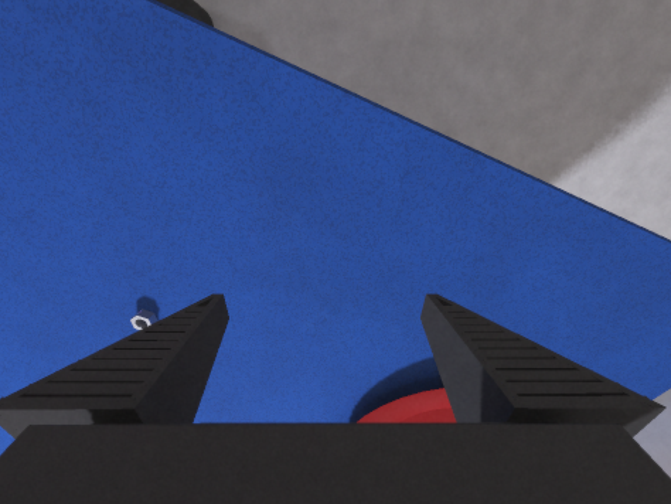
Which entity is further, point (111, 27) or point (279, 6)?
point (279, 6)

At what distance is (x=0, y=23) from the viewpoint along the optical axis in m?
0.13

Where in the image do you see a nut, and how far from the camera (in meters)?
(140, 322), 0.218 meters

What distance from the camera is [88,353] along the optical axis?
9.39 inches

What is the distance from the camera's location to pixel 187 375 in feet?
0.27

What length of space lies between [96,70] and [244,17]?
0.78 m

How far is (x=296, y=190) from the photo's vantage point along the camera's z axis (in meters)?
0.17

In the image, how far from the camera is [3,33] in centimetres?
13.4

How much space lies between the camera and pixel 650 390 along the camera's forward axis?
273mm

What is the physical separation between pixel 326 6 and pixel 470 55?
1.379 ft

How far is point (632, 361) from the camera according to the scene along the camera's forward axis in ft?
0.83

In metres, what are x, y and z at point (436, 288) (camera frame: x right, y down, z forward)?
(0.080, 0.030, 0.213)

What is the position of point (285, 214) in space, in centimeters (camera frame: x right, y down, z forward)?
(-3.7, -2.6, 18.2)

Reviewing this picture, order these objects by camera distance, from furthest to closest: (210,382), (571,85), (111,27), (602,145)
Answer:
(602,145), (571,85), (210,382), (111,27)

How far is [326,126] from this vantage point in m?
0.16

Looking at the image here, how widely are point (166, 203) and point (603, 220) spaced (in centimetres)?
30.5

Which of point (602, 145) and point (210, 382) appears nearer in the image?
point (210, 382)

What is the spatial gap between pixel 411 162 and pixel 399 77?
0.77 metres
